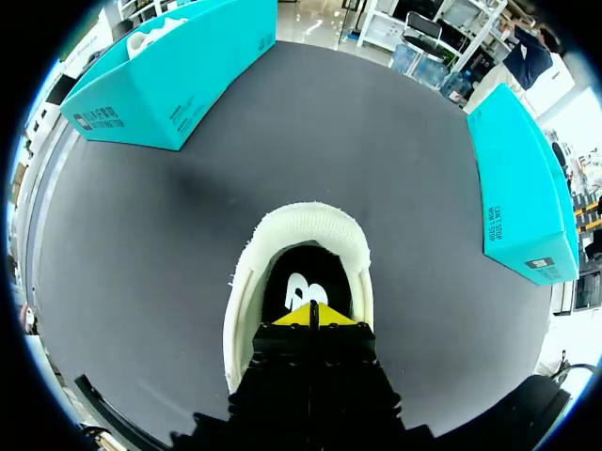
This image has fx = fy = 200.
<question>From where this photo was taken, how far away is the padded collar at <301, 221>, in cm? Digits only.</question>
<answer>7.2</answer>
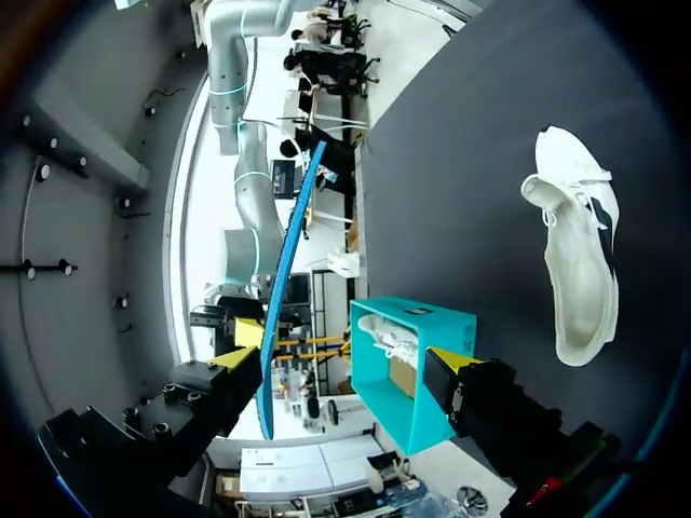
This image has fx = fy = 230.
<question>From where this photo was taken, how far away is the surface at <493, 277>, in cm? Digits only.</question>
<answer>34.1</answer>
